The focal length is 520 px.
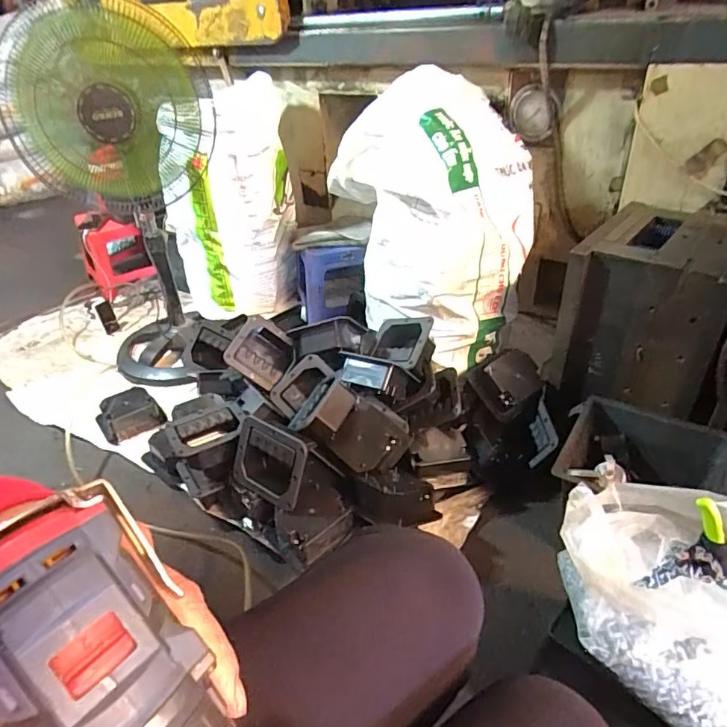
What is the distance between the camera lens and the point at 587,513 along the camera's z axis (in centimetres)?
55.4

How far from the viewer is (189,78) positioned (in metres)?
1.728

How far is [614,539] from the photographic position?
534 millimetres

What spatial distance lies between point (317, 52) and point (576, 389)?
1.291 metres

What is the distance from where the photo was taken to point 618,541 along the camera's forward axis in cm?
53.2

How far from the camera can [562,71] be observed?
4.135 ft

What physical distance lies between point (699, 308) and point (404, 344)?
21.78 inches

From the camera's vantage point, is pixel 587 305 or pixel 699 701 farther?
pixel 587 305

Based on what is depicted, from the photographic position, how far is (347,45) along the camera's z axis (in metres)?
1.586

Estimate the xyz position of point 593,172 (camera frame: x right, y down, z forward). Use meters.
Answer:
(0.604, -0.502, 1.356)

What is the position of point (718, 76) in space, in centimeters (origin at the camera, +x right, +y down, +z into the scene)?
(72.2, -58.4, 104.9)

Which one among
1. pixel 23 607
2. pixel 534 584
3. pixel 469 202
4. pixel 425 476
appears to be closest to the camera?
pixel 23 607

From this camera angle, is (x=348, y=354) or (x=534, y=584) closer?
(x=534, y=584)

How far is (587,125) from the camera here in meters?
1.312

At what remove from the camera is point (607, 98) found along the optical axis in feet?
4.126

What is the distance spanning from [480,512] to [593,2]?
1.212m

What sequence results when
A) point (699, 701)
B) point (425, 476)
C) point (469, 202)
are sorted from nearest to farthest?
point (699, 701)
point (425, 476)
point (469, 202)

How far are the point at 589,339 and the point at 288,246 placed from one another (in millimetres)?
962

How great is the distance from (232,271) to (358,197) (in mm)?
571

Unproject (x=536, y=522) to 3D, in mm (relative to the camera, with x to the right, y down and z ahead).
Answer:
(343, 315, 1023)

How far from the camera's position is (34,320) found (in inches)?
71.73

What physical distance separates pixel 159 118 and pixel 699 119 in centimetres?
133.9

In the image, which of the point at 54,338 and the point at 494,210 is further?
the point at 54,338
